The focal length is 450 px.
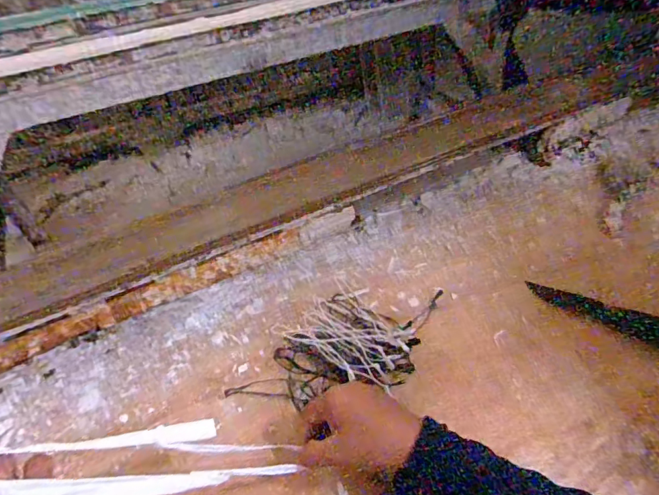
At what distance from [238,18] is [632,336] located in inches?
55.65

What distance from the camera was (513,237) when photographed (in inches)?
24.62

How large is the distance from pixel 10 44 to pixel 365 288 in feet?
4.570

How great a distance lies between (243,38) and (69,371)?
1.145 meters

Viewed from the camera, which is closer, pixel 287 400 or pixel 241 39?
pixel 287 400

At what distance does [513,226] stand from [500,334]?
0.200 m

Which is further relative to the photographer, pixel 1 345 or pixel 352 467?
pixel 1 345

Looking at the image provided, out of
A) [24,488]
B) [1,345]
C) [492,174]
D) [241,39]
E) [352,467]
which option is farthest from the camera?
[241,39]

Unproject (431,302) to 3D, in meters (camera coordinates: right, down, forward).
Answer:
(0.126, 0.068, 0.550)

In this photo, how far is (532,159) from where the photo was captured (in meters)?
0.726

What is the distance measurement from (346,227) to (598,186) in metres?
0.392

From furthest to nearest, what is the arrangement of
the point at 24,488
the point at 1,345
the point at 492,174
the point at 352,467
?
the point at 492,174
the point at 1,345
the point at 352,467
the point at 24,488

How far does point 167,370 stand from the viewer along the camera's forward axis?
53.0 cm

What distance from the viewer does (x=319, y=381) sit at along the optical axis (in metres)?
0.475

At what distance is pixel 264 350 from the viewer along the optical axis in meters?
0.525

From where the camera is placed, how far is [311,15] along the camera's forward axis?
1.411 meters

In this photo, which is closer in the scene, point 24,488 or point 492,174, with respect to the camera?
point 24,488

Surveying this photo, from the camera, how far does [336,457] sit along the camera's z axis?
0.415 meters

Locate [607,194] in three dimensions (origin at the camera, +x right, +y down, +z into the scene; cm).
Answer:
(41.2, -7.8, 65.1)

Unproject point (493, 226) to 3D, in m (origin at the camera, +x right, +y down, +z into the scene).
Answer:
(0.238, -0.030, 0.647)

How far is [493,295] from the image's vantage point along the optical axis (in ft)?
1.809

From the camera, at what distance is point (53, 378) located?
1.765ft

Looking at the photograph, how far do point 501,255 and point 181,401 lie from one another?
0.432 meters
